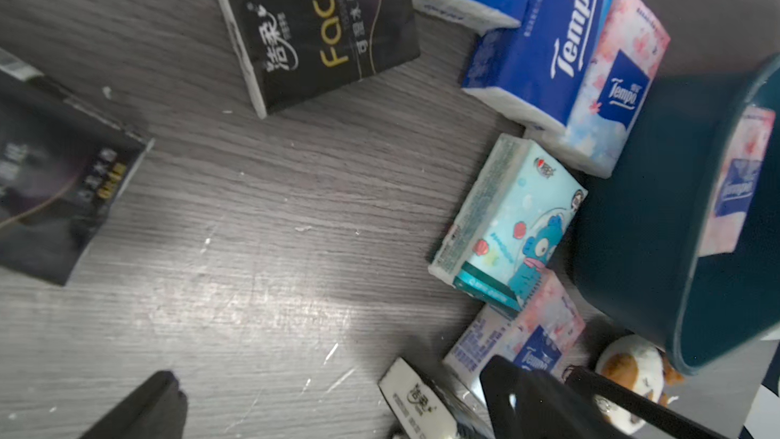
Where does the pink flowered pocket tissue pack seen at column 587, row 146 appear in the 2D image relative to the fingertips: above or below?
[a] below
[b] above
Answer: [b]
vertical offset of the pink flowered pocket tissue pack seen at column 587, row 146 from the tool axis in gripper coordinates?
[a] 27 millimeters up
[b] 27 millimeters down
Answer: [a]
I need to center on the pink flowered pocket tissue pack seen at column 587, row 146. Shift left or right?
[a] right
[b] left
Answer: [a]
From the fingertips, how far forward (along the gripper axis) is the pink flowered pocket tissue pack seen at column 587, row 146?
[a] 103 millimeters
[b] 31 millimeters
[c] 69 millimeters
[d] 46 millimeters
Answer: [a]
